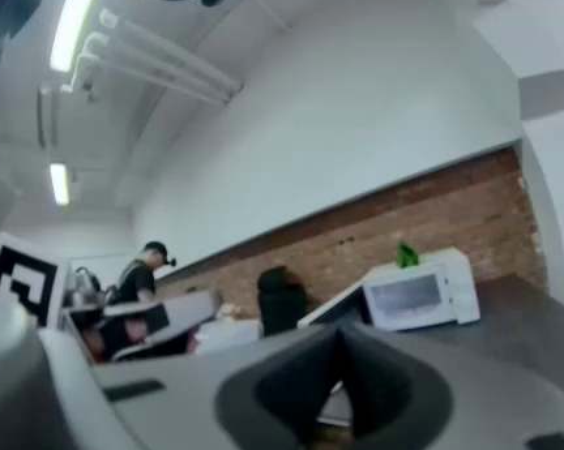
### How much distance separates the camera from pixel (422, 301)?
Around 28.4 in

### From the camera's point of view, is pixel (336, 275) or pixel (443, 185) farther away?
Pixel (336, 275)

### Need depth of pixel (481, 341) from the camera.
Around 13.6 in

### What's the z-distance of pixel (505, 322) from the camera?
Around 13.1 in

### what depth is pixel (313, 179) at
Around 47.1 in

